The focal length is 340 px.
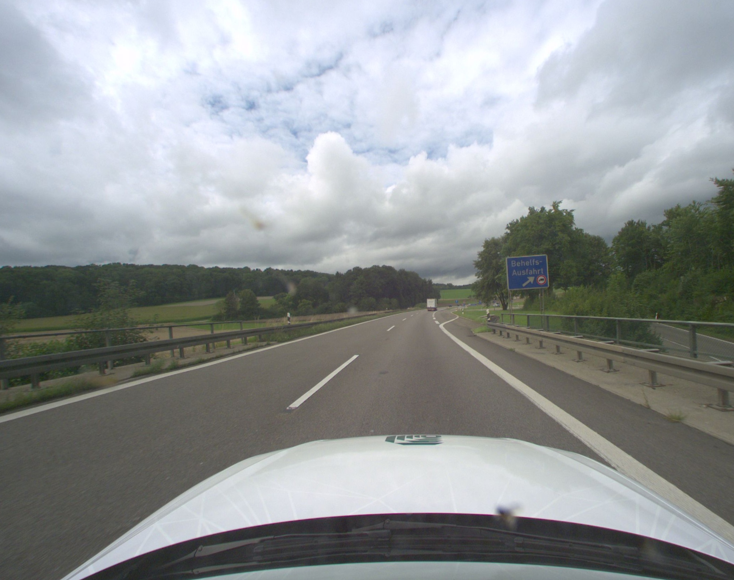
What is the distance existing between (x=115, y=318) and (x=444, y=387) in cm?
1239

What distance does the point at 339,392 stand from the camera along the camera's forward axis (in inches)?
242

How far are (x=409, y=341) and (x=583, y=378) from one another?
911cm

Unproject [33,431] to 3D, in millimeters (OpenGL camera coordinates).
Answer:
(-4111, -1759, -4767)

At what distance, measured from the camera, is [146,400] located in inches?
242

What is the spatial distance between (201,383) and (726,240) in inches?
2178

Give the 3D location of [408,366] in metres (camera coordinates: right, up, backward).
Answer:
(1.11, -1.94, -8.62)

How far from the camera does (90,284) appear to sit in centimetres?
1314

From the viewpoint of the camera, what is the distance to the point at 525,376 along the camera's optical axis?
678cm

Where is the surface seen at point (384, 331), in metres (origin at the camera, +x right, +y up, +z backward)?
(1.26, -2.65, -22.00)

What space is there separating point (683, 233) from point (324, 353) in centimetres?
5543

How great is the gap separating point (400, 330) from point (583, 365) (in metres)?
15.1

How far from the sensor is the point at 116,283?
13.7m

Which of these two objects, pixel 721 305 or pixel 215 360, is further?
pixel 721 305

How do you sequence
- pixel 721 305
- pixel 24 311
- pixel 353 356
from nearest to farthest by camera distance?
1. pixel 353 356
2. pixel 24 311
3. pixel 721 305

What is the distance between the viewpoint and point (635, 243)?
199ft

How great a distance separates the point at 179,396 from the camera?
6232 millimetres

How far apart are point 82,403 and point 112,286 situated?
8.92 metres

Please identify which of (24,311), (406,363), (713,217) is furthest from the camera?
(713,217)

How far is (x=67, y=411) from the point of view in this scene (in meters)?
5.59

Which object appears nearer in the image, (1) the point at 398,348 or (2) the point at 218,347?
(1) the point at 398,348

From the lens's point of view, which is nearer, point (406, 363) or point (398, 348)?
point (406, 363)

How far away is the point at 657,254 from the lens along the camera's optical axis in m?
57.8
